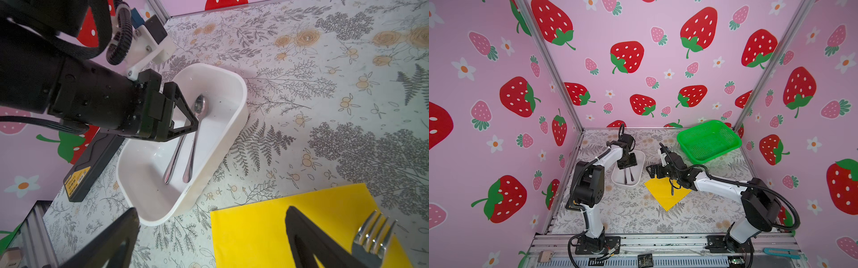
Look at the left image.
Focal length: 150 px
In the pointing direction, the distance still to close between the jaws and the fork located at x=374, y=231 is 3 centimeters.
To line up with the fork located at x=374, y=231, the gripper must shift right.
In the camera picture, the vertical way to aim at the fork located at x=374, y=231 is down.
